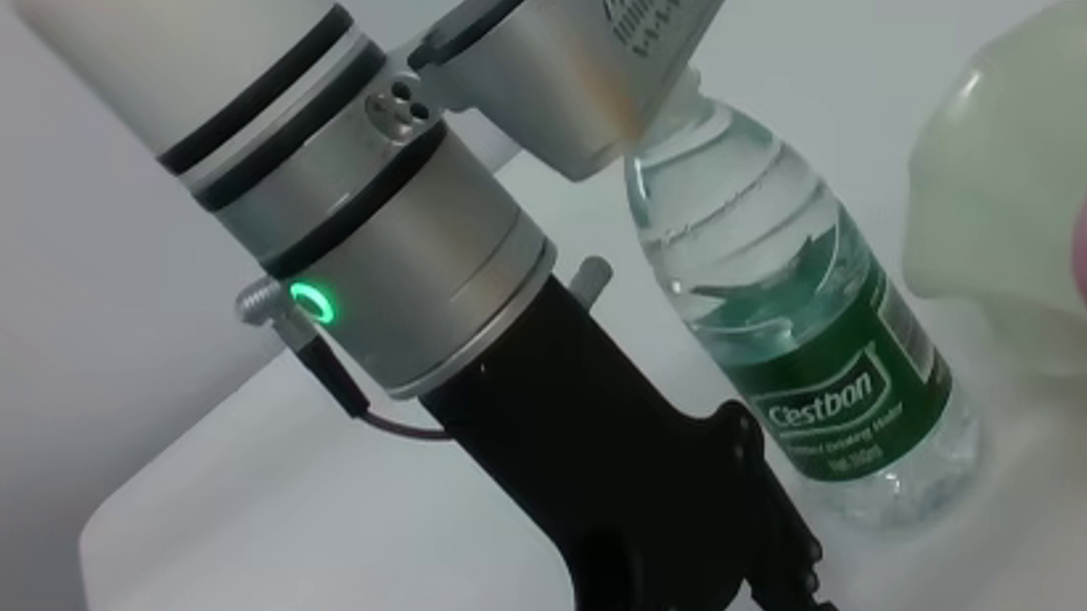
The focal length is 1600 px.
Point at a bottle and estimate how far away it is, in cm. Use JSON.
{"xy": [760, 255], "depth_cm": 46.0}
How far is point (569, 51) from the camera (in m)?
0.373
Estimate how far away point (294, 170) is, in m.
0.371
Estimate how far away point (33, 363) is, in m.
0.861
